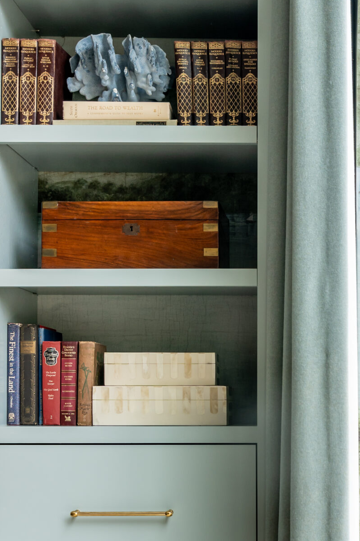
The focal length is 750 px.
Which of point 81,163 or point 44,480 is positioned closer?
point 44,480

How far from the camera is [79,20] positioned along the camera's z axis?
2010 millimetres

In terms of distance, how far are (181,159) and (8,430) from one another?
0.76 metres

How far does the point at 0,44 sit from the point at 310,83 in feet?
2.58

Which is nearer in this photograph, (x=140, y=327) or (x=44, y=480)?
(x=44, y=480)

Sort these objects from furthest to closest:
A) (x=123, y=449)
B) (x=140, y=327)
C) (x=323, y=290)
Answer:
(x=140, y=327), (x=123, y=449), (x=323, y=290)

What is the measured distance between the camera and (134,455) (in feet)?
5.34

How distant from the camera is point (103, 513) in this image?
1.61m

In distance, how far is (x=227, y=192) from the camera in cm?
200

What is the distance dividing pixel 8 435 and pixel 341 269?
2.72 ft

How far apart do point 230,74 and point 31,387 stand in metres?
0.84

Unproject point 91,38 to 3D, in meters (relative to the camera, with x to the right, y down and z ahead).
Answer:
(-0.19, -0.51, 1.81)

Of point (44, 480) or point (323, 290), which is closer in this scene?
point (323, 290)

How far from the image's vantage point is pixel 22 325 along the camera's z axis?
1.77m

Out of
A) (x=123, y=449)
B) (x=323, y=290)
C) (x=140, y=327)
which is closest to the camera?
(x=323, y=290)

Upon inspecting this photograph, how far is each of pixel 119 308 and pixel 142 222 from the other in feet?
1.01

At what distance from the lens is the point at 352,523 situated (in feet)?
4.13

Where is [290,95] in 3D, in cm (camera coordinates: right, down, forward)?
(21, -33, 147)

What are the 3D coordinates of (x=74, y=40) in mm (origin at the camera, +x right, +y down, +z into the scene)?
(-273, -597, 2121)

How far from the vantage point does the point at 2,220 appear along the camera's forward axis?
1.80m

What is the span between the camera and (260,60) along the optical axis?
1.74 metres

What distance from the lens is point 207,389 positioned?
1669 mm

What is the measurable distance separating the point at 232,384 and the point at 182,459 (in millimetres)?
359
